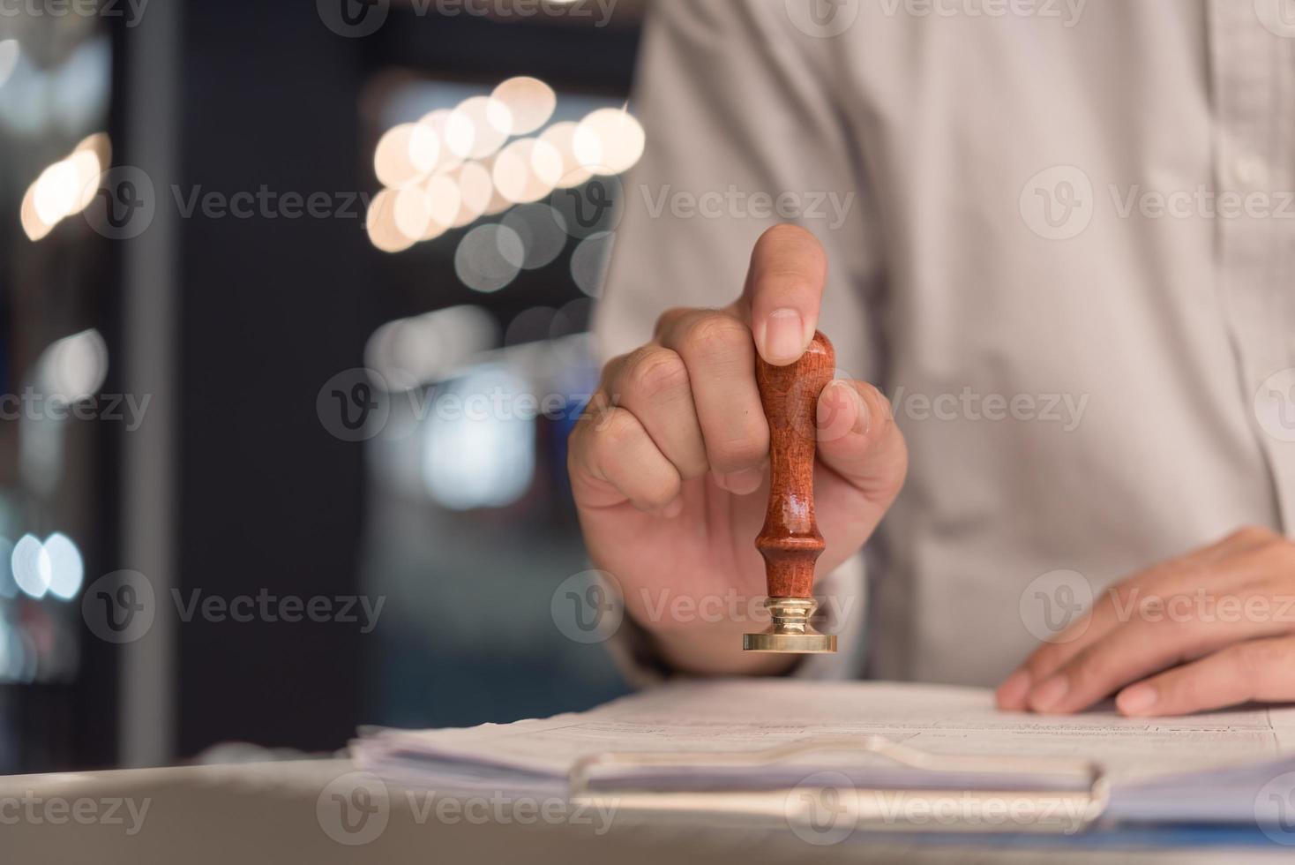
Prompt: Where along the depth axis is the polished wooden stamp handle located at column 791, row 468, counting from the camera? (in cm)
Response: 50.2

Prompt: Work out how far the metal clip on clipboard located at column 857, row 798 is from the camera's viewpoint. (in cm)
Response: 37.5

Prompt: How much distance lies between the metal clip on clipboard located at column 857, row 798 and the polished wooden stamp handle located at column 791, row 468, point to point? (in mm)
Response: 143

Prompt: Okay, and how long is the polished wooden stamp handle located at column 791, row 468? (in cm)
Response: 7.4

